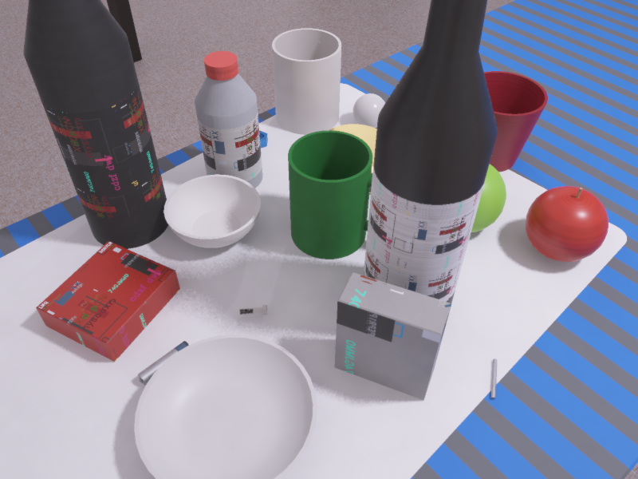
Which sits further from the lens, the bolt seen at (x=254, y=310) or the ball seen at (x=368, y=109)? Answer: ball
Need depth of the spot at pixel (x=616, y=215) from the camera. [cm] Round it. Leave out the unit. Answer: 59
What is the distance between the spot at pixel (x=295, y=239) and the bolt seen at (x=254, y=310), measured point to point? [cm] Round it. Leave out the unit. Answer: 9
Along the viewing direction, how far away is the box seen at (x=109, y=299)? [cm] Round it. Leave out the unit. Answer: 47
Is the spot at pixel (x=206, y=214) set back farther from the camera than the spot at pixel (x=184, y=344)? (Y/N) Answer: Y
